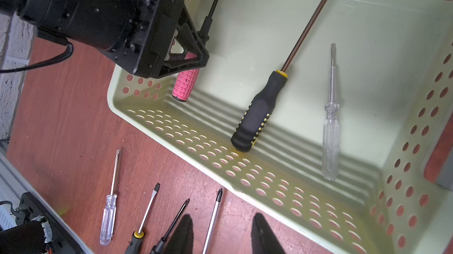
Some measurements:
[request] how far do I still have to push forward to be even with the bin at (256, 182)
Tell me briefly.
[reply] That'd be 7 cm.
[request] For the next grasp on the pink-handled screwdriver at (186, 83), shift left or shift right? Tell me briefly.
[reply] Easy: left.
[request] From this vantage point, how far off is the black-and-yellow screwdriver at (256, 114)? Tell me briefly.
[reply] Its depth is about 21 cm.
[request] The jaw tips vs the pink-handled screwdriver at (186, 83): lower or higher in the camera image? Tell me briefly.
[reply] In the camera image, the jaw tips appear lower than the pink-handled screwdriver at (186, 83).
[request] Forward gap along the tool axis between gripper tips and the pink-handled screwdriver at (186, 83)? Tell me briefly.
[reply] 17 cm in the pointing direction.
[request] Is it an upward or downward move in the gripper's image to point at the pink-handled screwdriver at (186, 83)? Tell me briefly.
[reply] Up, in the image.
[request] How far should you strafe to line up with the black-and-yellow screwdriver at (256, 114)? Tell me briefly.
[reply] 3 cm to the right, more or less.
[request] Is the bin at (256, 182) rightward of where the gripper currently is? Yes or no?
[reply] Yes.
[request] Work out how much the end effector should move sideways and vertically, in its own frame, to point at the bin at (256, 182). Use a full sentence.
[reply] Move the gripper 3 cm to the right and 4 cm down.
